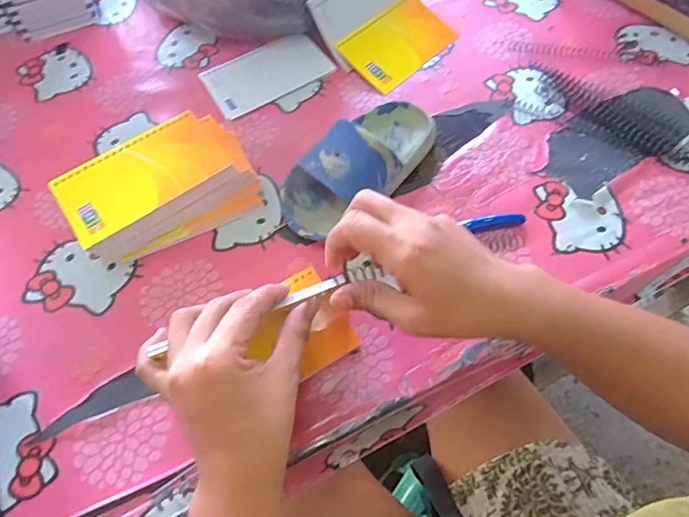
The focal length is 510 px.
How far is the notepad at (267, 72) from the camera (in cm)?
56.1
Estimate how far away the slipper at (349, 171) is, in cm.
45.9
